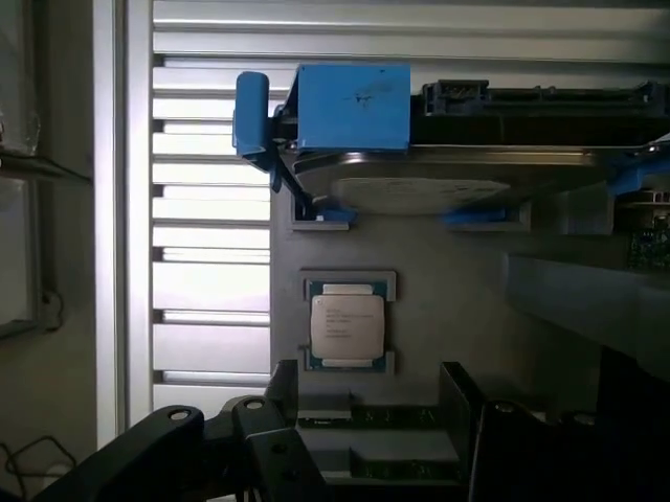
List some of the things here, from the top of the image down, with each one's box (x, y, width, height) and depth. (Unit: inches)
1. blue drive bracket: [287, 65, 123, 88], 3.7 in
2. blue drive bracket: [232, 72, 81, 147], 3.6 in
3. blue drive bracket: [608, 151, 62, 45], 4.7 in
4. green circuit board: [627, 229, 43, 43], 8.2 in
5. green circuit board: [299, 406, 144, 24], 9.4 in
6. green circuit board: [351, 458, 109, 24], 9.8 in

